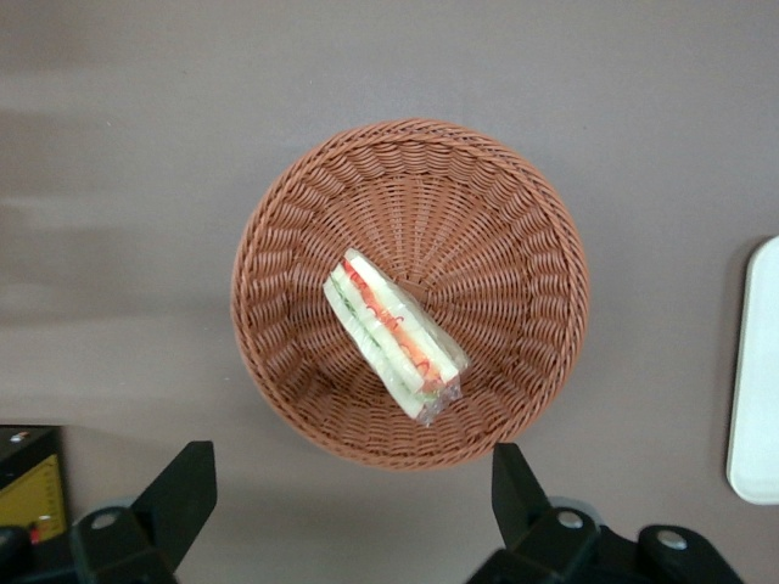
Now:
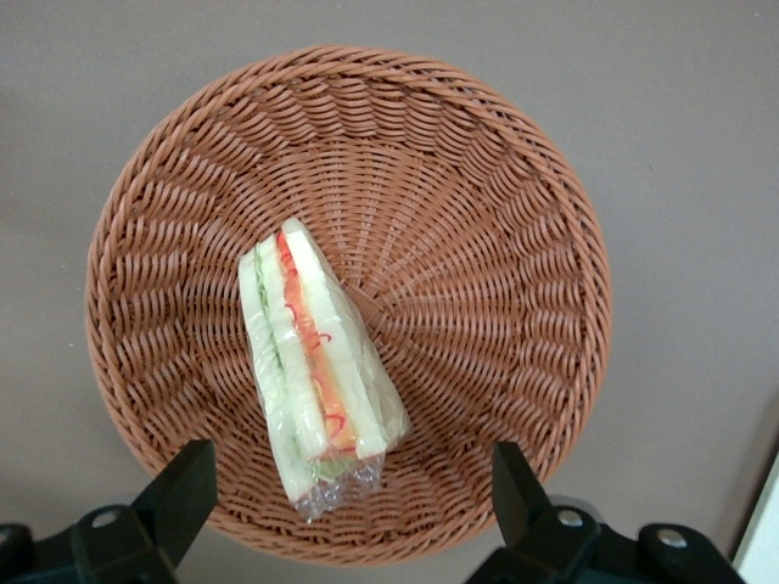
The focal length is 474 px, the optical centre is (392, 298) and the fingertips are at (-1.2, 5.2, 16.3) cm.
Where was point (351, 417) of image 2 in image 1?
[432, 360]
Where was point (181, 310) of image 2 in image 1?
[293, 332]
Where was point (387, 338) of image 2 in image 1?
[436, 307]
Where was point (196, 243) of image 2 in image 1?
[289, 285]
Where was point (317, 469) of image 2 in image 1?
[422, 396]
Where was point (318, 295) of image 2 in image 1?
[385, 294]
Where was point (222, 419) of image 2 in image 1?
[342, 396]
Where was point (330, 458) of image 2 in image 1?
[428, 387]
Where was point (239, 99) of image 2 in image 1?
[294, 186]
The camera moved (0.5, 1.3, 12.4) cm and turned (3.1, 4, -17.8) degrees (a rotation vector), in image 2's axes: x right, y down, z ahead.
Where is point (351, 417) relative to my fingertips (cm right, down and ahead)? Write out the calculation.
Same point in image 1: (432, 360)
Lens distortion: small
With the camera's turn undone = (432, 360) rotated by (-3.1, -4, 17.8) degrees = (375, 390)
Disparity in y = 390 - 417 = -27 px
Pixels from centre = 390 - 298 = 92 px
Depth = (focal length * move down - pixels from centre * move ahead) / disparity = (474 * 1.3 - 92 * 12.4) / (-27) = (616.2 - 1140.8) / (-27) = -524.6 / (-27) = 19.4 cm
Right of the camera = (x - centre x) * depth / focal length = (351 - 392) * 19.4 / 474 = -1.7 cm
Down from the camera = (y - centre y) * depth / focal length = (417 - 298) * 19.4 / 474 = 4.9 cm
Offset = (right, down, depth) - fingertips = (-1.7, 4.9, 19.4) - (-1.2, 5.2, 16.3) = (-0.5, -0.3, 3.1) cm
If I closed now, would that point be between the fingertips? no
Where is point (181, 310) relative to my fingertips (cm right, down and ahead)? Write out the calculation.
Same point in image 1: (293, 332)
Lens distortion: small
With the camera's turn undone = (293, 332) rotated by (-3.1, -4, 17.8) degrees = (248, 320)
Disparity in x = 248 - 181 = 67 px
Pixels from centre = 248 - 392 = -144 px
Depth = (focal length * move right - pixels from centre * move ahead) / disparity = (474 * 0.5 - (-144) * 12.4) / 67 = (237 - (-1785.6)) / 67 = 2022.6 / 67 = 30.2 cm
Right of the camera = (x - centre x) * depth / focal length = (181 - 392) * 30.2 / 474 = -13.4 cm
Down from the camera = (y - centre y) * depth / focal length = (310 - 298) * 30.2 / 474 = 0.8 cm
Offset = (right, down, depth) - fingertips = (-13.4, 0.8, 30.2) - (-1.2, 5.2, 16.3) = (-12.2, -4.4, 13.9) cm
If I closed now, would that point be between the fingertips? no
